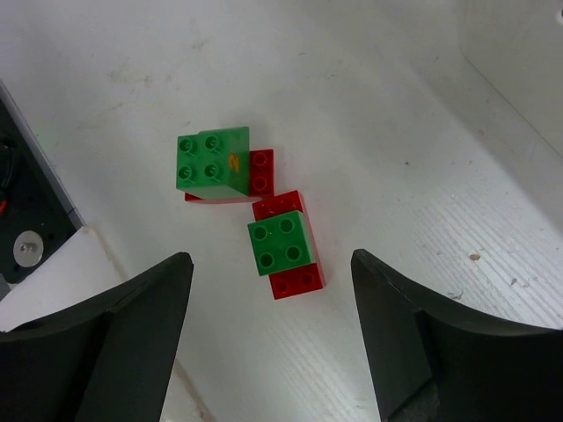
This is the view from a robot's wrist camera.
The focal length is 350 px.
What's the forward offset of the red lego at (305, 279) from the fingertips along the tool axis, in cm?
2.4 cm along the approach axis.
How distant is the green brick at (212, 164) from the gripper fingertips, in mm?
Around 71 mm to the green brick at (212, 164).
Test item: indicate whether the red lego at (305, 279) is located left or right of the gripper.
Right, that's it.
